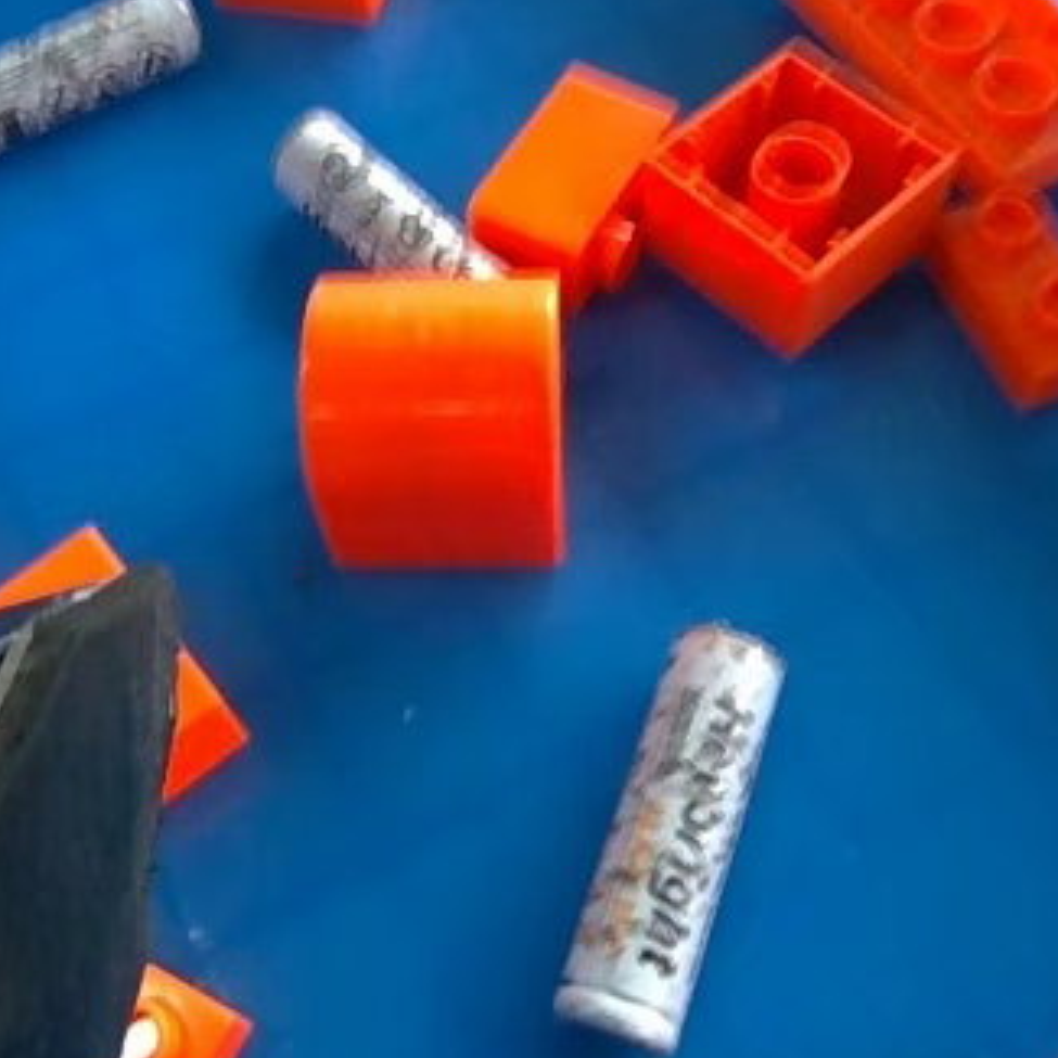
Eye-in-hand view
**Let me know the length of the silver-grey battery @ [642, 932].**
4.7 cm

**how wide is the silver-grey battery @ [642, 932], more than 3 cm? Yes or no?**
no

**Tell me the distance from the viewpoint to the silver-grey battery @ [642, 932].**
13.8 cm

